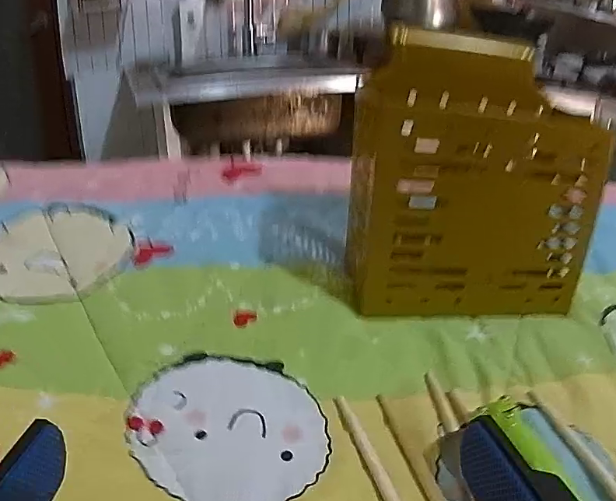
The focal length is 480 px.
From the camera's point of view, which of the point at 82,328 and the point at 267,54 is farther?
the point at 267,54

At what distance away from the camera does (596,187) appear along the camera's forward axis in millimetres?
252

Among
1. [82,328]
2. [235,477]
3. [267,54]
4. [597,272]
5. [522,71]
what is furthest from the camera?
[267,54]

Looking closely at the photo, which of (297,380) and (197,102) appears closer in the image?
(297,380)

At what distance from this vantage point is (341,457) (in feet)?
0.639

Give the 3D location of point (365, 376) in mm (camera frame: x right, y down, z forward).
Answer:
(30, 64, 240)

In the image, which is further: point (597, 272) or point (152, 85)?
point (152, 85)

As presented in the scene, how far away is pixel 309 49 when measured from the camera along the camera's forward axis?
147.1 cm

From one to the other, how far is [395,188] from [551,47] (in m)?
2.185

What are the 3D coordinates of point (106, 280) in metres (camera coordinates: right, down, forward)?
(-0.133, 0.019, 0.300)

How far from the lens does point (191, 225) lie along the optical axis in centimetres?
36.8

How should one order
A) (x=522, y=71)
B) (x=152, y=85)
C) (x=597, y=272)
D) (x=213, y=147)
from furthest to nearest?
(x=213, y=147) > (x=152, y=85) > (x=597, y=272) > (x=522, y=71)

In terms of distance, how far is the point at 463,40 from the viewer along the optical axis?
0.283 meters

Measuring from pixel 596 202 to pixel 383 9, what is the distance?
4.227 feet

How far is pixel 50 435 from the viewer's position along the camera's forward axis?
91 mm

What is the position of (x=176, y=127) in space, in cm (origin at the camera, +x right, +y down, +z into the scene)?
(-30.1, -28.9, 106.7)

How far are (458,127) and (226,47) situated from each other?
4.521 ft

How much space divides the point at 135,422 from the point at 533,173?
24.3 cm

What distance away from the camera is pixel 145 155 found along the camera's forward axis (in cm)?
152.1

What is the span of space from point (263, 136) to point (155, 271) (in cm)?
87.6

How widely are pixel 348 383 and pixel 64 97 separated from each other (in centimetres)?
146.0

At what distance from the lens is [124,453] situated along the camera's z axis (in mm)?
186

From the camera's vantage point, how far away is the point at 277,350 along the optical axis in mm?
254
